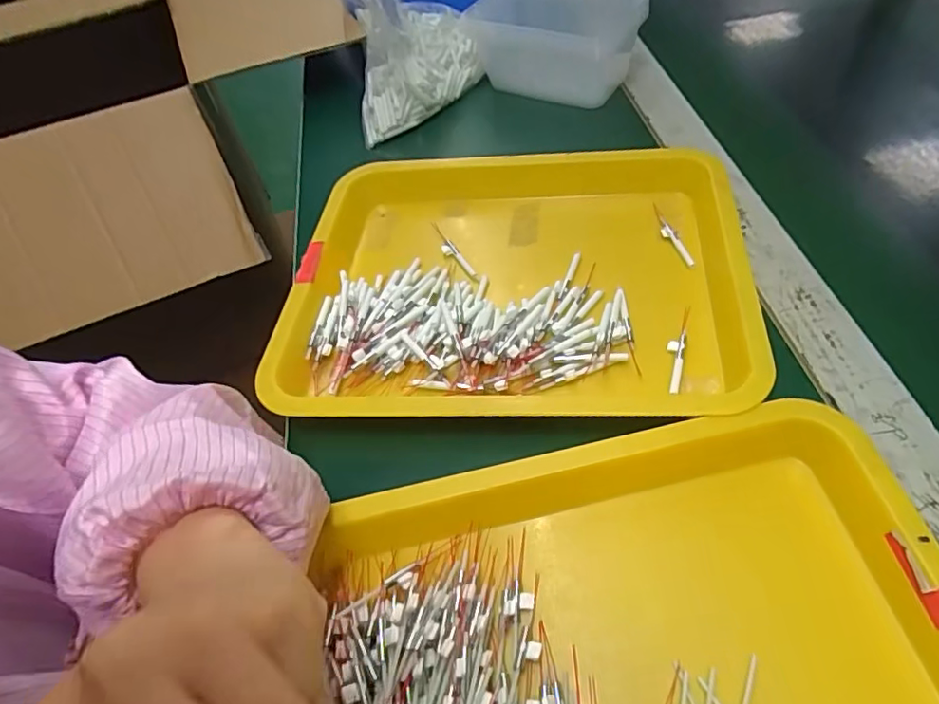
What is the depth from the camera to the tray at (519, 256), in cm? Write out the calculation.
Edge pixels: (254, 376), (777, 376)
True size parallel to the image plane ~ 39.5 cm
Size in the image = 777 - 254 = 523 px
Focal length ~ 570 px
Depth = focal length * true size / size in the image = 570 * 39.5 / 523 = 43.0 cm
